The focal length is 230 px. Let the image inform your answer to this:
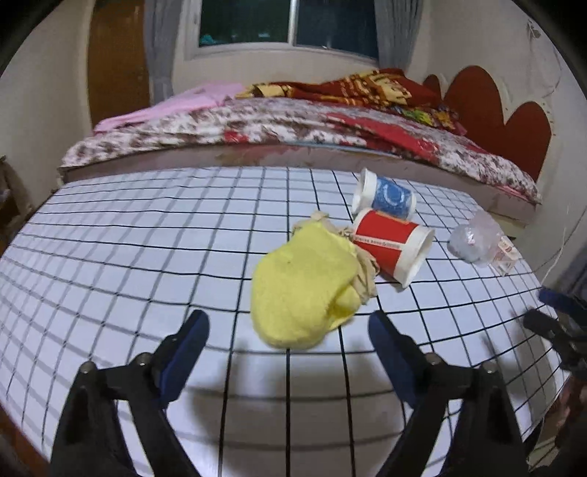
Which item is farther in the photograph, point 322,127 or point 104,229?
point 322,127

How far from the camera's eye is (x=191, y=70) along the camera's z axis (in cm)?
129.0

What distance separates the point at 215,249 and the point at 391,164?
1.492 feet

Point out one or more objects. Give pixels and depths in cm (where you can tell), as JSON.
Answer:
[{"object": "blue paper cup", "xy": [385, 196], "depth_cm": 27.2}, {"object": "yellow cloth", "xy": [304, 289], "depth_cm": 13.3}, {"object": "red scalloped headboard", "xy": [477, 104]}, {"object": "red paper cup", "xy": [394, 243], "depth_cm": 19.5}]

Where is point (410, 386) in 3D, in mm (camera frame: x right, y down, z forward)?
(46, 50, 63)

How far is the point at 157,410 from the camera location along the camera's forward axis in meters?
0.046

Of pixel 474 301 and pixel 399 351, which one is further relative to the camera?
pixel 474 301

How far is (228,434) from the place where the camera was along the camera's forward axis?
0.111m

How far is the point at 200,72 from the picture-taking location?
1.310 meters

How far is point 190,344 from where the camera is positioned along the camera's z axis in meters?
0.087

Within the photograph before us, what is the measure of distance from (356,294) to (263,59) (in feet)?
6.416

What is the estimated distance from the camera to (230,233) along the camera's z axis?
0.883 feet

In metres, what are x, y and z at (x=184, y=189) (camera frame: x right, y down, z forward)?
(-0.175, -0.105, 0.347)

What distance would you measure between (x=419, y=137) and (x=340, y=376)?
24.76 inches

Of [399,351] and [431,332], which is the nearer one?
[399,351]

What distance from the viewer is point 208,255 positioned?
239mm

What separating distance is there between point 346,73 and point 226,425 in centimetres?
211.6

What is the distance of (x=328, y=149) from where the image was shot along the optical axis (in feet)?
1.507
